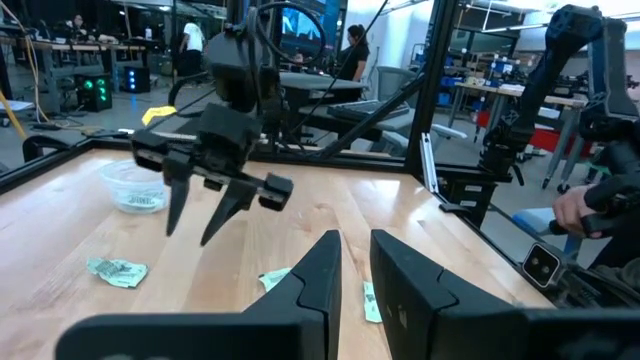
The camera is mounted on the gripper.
Please report the distance between the lens and pixel (x=395, y=267). (in centimeters) No need to be exact. Number only.
=> 8
Please determine whether pixel (x=441, y=276) is closer to the camera than pixel (x=296, y=100). (yes/no)
=> yes
Pixel (x=258, y=234) or pixel (x=272, y=157), farther from camera?
=> pixel (x=272, y=157)
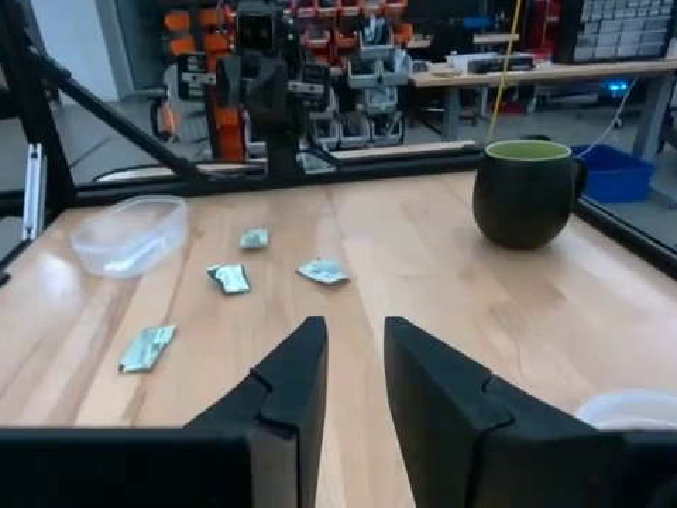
Please report the distance between the lens and pixel (x=113, y=30). (in centimeters) No need to be exact. Number only.
=> 483
Please determine whether pixel (x=523, y=383) is closer to the camera than pixel (x=460, y=158). (yes/no)
=> yes
Pixel (x=33, y=268) or pixel (x=363, y=168), farther from camera?
=> pixel (x=363, y=168)
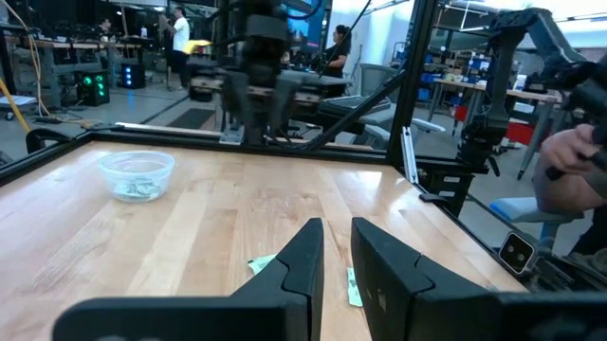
Please report the distance between the lens and pixel (x=313, y=147). (in centimeters) No need to be exact. Number only.
=> 80
Please determine whether pixel (x=367, y=159) is closer to the camera than pixel (x=514, y=170). (yes/no)
=> yes
Pixel (x=289, y=159) or pixel (x=149, y=55), farther from camera?
=> pixel (x=149, y=55)
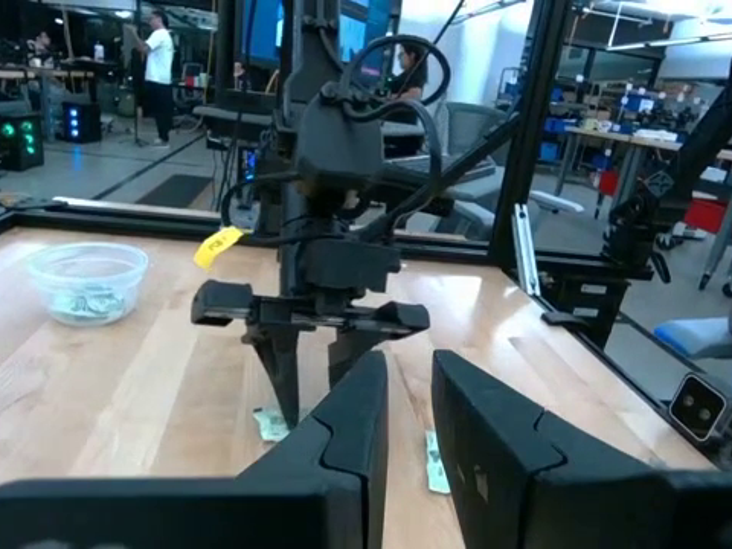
Please report the distance between the lens and pixel (x=626, y=410). (in centimeters) No need to be exact. Number only.
=> 45
Please determine whether pixel (x=270, y=317) is closer to the camera than pixel (x=93, y=51). (yes/no)
=> yes
Pixel (x=170, y=99) or pixel (x=542, y=138), farther from camera?
=> pixel (x=170, y=99)
